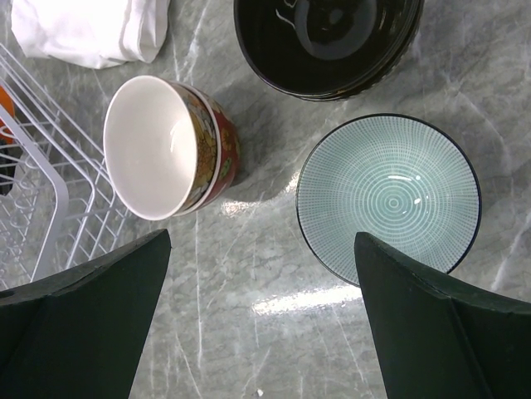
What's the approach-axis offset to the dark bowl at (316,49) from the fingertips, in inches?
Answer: 5.9 inches
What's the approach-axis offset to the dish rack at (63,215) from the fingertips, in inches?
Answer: 3.4 inches
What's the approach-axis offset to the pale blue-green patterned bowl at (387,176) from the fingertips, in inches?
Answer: 3.4 inches
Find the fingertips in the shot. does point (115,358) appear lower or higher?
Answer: Lower
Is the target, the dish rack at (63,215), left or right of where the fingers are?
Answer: Left
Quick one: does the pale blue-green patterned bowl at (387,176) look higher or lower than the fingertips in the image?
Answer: Higher
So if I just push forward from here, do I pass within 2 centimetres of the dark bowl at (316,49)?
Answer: No
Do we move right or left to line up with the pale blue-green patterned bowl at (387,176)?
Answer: Right
